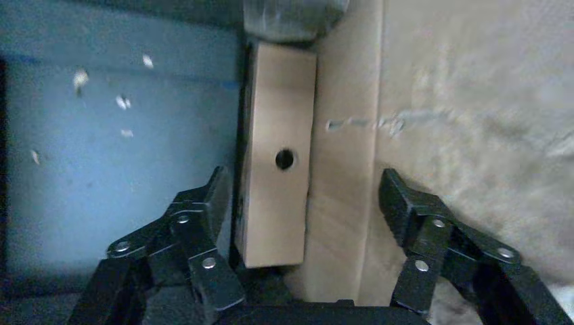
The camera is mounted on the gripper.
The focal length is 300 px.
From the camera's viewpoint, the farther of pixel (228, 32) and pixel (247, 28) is pixel (228, 32).
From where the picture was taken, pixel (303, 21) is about 7.6 inches away.
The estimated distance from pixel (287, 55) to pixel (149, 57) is 4.1 inches.
